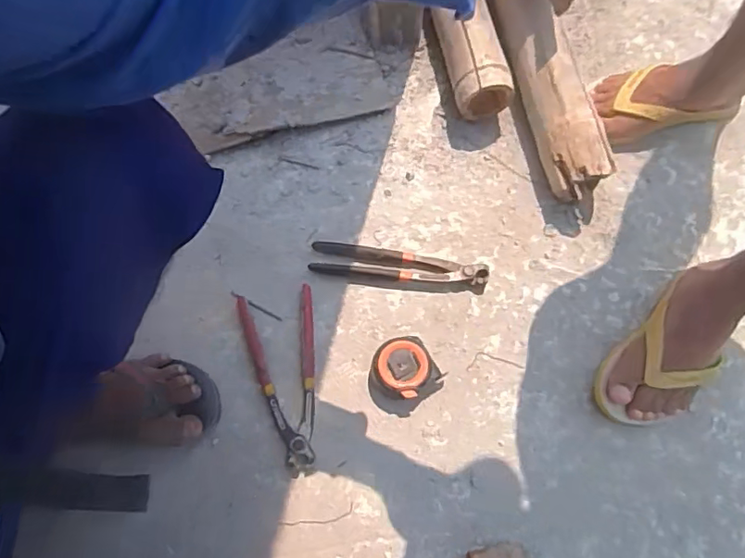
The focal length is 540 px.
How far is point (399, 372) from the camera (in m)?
0.605
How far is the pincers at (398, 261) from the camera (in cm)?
68.4
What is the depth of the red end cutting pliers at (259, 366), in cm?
63.3
